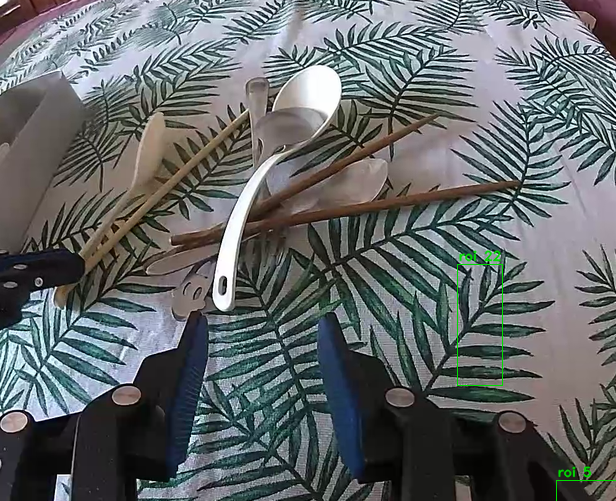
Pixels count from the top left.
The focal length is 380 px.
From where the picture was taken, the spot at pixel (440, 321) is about 17cm away.
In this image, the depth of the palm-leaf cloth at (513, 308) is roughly 17cm.
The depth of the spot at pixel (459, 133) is 23cm.
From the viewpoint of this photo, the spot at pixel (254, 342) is 18cm away.
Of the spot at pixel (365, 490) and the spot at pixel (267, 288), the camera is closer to the spot at pixel (365, 490).
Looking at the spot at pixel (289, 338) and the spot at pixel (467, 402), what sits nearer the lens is the spot at pixel (467, 402).
